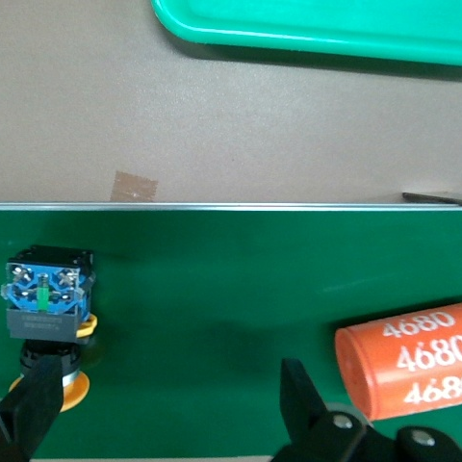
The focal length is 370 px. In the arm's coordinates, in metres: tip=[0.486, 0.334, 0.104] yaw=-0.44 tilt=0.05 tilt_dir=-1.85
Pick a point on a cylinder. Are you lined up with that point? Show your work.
Cylinder: pixel (438, 358)
Where the gripper would land: (178, 330)
Gap right in the picture ≈ 0.124 m
Gap up in the picture ≈ -0.003 m
Picture right, in the arm's axes = (cos(yaw), sin(yaw)) = (cos(-0.44), sin(-0.44)) = (0.905, -0.426)
Picture up, in the arm's axes = (-sin(yaw), cos(yaw)) = (0.426, 0.905)
Move = gap right × picture right + gap up × picture up = 0.124 × (0.905, -0.426) + (-0.003) × (0.426, 0.905) = (0.111, -0.056) m
New position = tip + move = (0.486, 0.334) + (0.111, -0.056) = (0.597, 0.278) m
Length of the move = √(0.111² + (-0.056)²) = 0.124 m
Lined up (within 0.02 m)? 0.124 ≥ 0.02, so no
